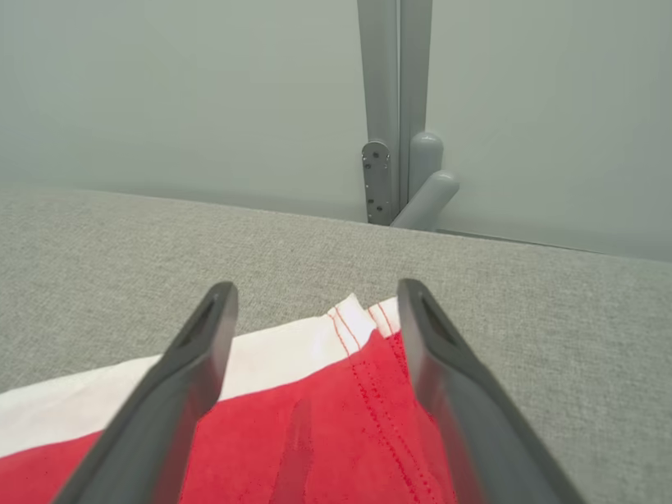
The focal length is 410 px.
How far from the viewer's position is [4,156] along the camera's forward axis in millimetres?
770

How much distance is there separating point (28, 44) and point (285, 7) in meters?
0.415

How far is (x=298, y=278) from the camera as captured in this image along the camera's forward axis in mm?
222

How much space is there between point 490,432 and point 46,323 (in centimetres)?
23.7

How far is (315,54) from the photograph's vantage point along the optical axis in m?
0.457

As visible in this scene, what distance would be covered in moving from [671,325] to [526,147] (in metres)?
0.336

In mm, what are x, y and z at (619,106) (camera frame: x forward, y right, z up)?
(418, 280, 144)

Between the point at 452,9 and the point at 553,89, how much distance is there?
0.130 meters

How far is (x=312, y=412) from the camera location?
0.150 meters

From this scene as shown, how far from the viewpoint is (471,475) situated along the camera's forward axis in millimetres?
63

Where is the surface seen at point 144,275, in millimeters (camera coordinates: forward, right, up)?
(232, -114, -14)

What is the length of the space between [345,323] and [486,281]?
0.257 feet

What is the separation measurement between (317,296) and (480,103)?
35.1 centimetres

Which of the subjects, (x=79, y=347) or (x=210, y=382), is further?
(x=79, y=347)

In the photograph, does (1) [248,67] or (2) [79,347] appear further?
(1) [248,67]

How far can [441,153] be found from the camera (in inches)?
20.33

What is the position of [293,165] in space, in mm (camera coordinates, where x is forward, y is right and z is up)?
(587, -61, 125)

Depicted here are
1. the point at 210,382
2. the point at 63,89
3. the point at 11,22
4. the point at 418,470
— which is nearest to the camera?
the point at 210,382

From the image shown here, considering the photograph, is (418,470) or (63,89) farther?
(63,89)

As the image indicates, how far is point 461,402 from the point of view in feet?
0.235

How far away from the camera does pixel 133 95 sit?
1.866 ft

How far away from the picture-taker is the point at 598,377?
0.171 meters

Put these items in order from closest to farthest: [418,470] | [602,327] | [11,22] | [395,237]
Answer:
1. [418,470]
2. [602,327]
3. [395,237]
4. [11,22]
